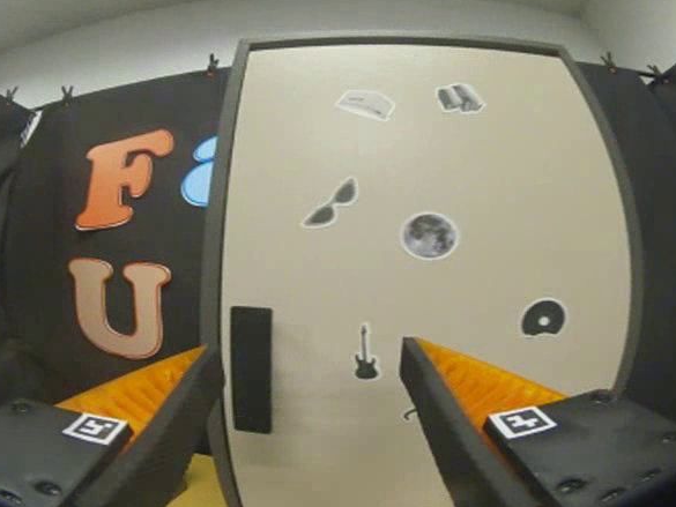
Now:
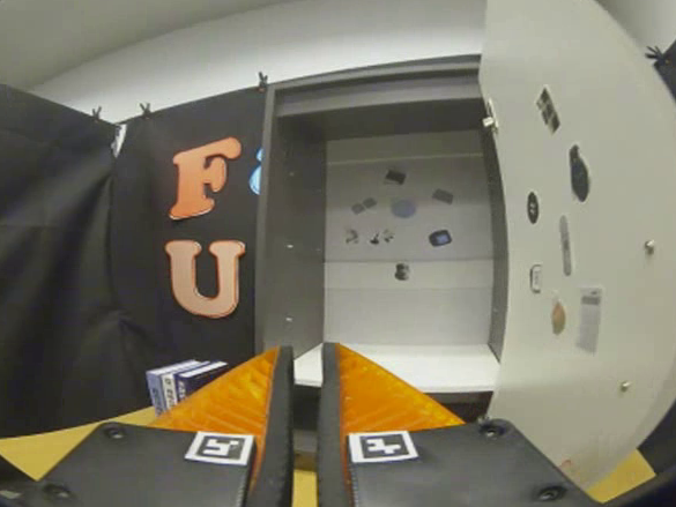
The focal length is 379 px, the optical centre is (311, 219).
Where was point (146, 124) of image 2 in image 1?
[64, 111]
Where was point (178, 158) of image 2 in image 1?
[94, 153]
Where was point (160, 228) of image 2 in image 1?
[63, 241]
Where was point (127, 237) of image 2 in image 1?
[24, 250]
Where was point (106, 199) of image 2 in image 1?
[10, 195]
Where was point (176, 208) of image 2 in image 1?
[84, 216]
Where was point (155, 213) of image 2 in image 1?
[60, 221]
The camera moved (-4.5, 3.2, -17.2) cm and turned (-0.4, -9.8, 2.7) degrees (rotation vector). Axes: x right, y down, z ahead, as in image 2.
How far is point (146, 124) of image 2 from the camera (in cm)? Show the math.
In image 1: (64, 111)
Lens distortion: too large to triangulate
Depth ≈ 140.0 cm
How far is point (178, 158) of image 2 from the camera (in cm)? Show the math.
In image 1: (94, 153)
Lens distortion: too large to triangulate
Depth ≈ 128.1 cm
